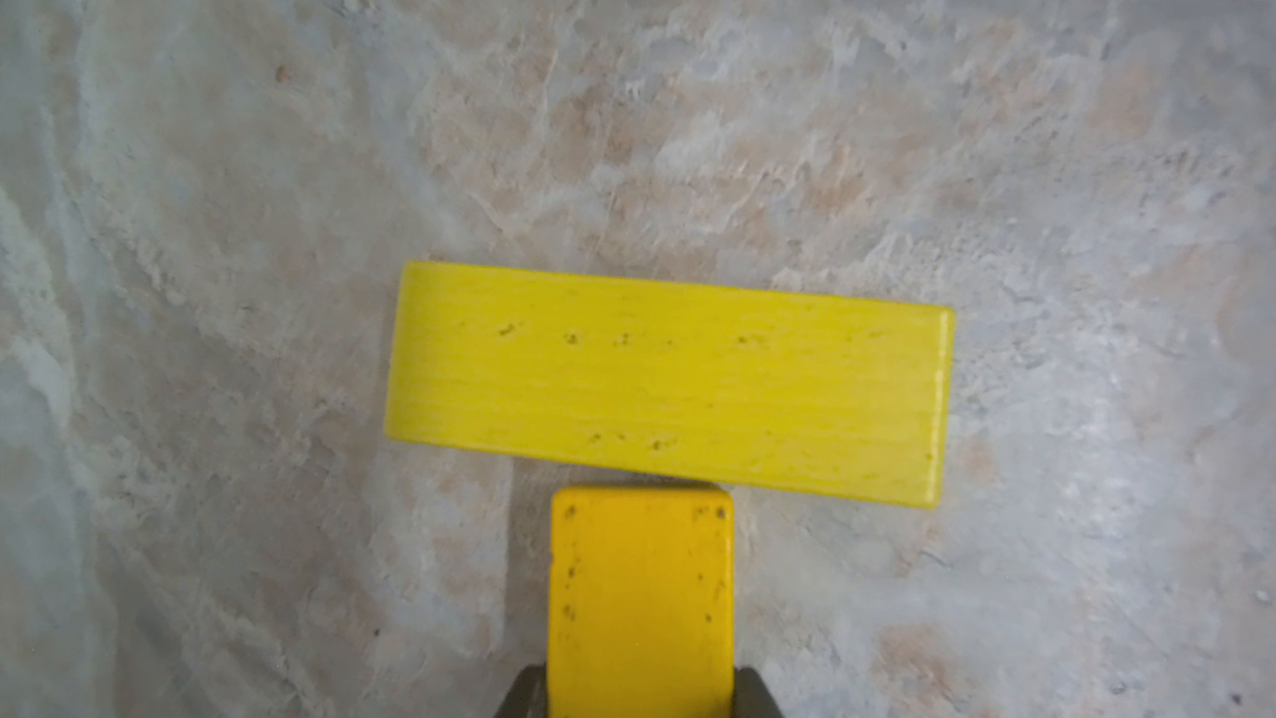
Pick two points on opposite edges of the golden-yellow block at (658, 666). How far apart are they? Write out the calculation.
Real size ≈ 2.7 cm
Edge pixels: (548, 665), (732, 667)
Apparent size = √((732 - 548)² + (667 - 665)²) = 184 px
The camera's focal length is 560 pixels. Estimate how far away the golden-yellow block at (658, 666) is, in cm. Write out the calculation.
Distance = focal length · real size / apparent size = 560 · 2.7 / 184 = 8.2 cm
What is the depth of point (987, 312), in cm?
9.2
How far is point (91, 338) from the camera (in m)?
0.110
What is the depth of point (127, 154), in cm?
11.0
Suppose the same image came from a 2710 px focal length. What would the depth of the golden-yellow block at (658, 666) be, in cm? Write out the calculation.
Distance = focal length · real size / apparent size = 2710 · 2.7 / 184 = 39.8 cm
